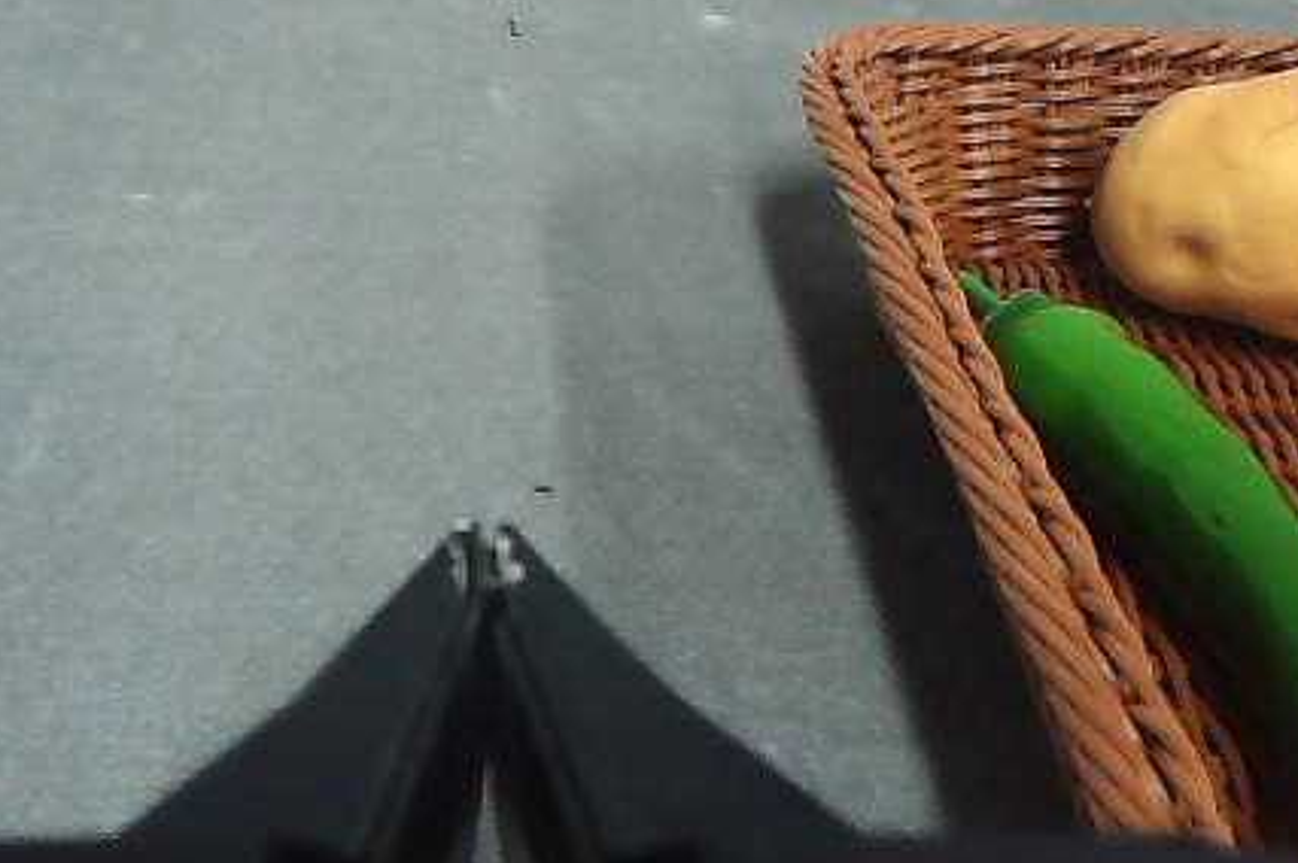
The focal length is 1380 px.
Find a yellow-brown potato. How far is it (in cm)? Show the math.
Location: (1263, 202)
Opposite edges: (1263, 77), (1263, 329)
Span in the image = 329 − 77 = 252 px
Physical span ≈ 5.9 cm
Depth = focal length × physical span / span in the image = 1380 × 5.9 / 252 = 32.3 cm
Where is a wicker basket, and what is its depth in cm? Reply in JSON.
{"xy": [965, 138], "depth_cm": 36.7}
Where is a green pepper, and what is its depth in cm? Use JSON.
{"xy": [1229, 551], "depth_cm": 24.4}
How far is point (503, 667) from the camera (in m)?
0.106
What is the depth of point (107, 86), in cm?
45.1
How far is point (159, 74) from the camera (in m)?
0.459
